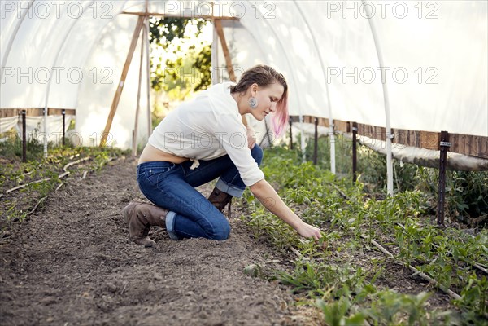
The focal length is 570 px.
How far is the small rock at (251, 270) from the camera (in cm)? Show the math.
Edges: (242, 270), (260, 270)
True size: about 8.8 cm
Apparent size = 260 - 242 = 18 px
Depth = focal length * true size / apparent size = 570 * 8.8 / 18 = 278.7 cm
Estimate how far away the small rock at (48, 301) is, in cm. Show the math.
Edges: (41, 302), (56, 298)
True size: about 6.5 cm
Apparent size = sqrt((56 - 41)^2 + (302 - 298)^2) = 16 px
Depth = focal length * true size / apparent size = 570 * 6.5 / 16 = 231.6 cm
